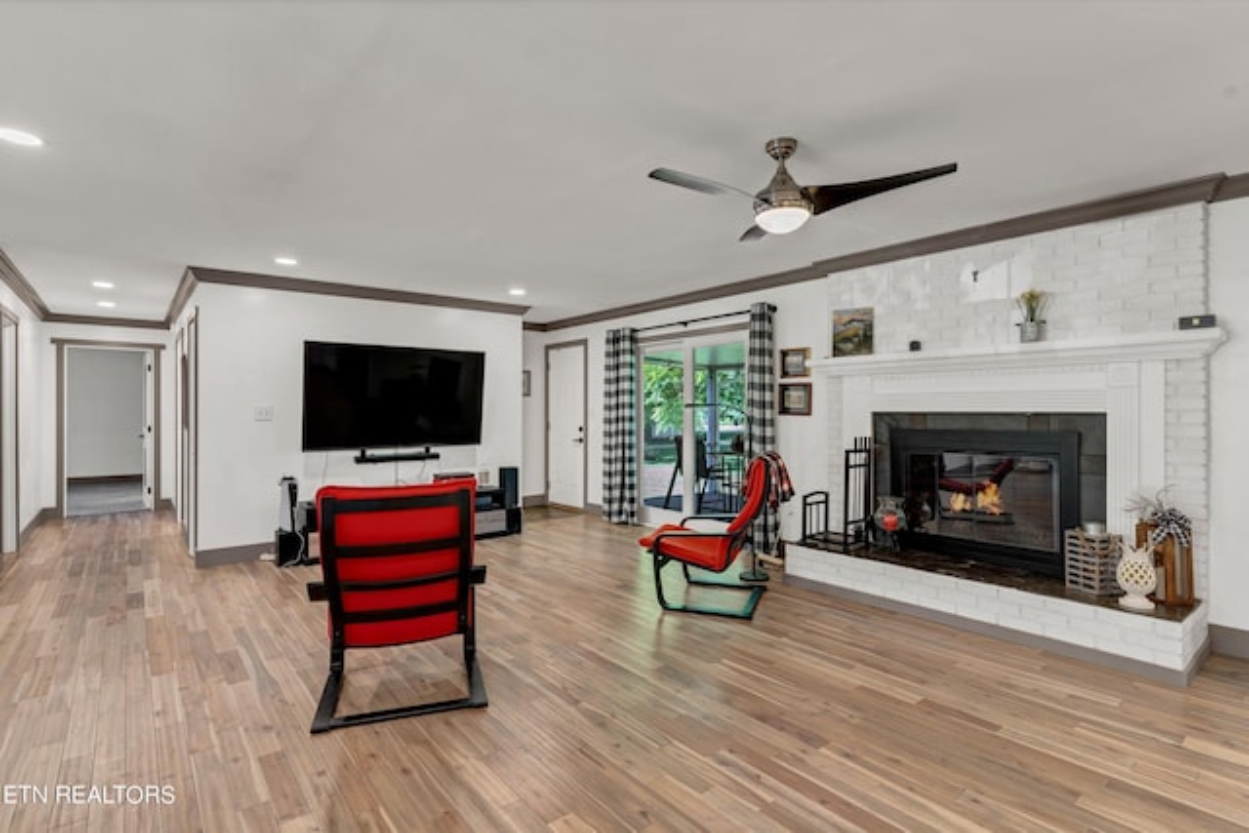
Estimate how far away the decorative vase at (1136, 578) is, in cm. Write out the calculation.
Edge pixels: (1144, 545), (1139, 611)
Actual size ≈ 35.2 cm
Size in the image = sqrt((1144 - 1139)^2 + (611 - 545)^2) = 66 px
Focal length ≈ 640 px
Depth = focal length * actual size / size in the image = 640 * 35.2 / 66 = 341.3 cm
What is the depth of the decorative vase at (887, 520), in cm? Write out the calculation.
Edge pixels: (891, 495), (891, 551)
Actual size ≈ 40.7 cm
Size in the image = 551 - 495 = 56 px
Depth = focal length * actual size / size in the image = 640 * 40.7 / 56 = 465.1 cm
